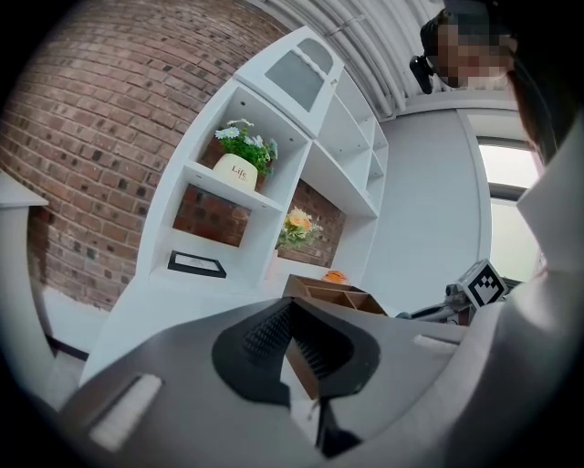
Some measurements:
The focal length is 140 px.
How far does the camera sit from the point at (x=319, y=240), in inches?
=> 39.0
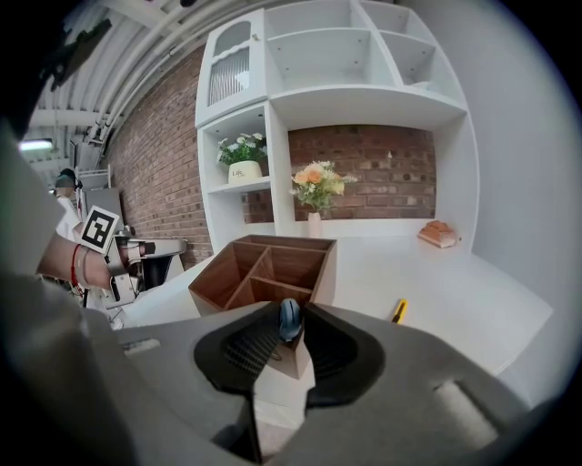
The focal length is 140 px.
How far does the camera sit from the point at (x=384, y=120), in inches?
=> 16.0
